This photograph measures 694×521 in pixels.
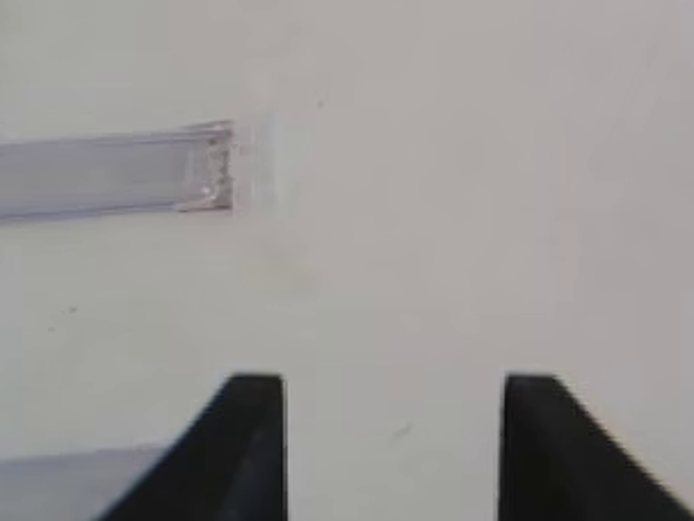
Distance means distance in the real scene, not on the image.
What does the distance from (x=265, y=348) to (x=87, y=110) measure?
114 millimetres

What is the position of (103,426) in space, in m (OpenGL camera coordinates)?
(-0.067, -0.045, -0.313)

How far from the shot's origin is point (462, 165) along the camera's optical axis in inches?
14.44

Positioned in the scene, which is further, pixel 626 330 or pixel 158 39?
pixel 158 39

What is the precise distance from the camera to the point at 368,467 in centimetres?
30.5

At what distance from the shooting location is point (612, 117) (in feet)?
1.248

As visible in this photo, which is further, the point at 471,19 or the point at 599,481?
the point at 471,19

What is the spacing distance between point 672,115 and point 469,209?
3.34 inches

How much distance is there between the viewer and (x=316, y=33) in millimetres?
403

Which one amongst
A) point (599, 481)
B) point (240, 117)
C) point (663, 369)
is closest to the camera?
point (599, 481)

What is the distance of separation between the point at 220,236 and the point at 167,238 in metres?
0.016

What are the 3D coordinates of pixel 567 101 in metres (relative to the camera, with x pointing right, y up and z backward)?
(0.077, 0.056, -0.385)

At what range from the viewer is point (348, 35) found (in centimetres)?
40.3

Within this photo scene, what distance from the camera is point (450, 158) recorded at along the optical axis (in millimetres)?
369

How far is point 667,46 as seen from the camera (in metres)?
0.402

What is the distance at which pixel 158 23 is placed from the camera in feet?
1.331

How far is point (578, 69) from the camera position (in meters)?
0.394

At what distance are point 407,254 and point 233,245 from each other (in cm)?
5.4

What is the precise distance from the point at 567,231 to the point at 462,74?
0.075m

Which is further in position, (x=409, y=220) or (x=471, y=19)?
(x=471, y=19)

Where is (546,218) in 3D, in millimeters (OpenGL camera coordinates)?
(64, 14, -355)

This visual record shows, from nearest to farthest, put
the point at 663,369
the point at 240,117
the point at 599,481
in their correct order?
the point at 599,481, the point at 663,369, the point at 240,117

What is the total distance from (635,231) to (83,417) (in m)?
0.177
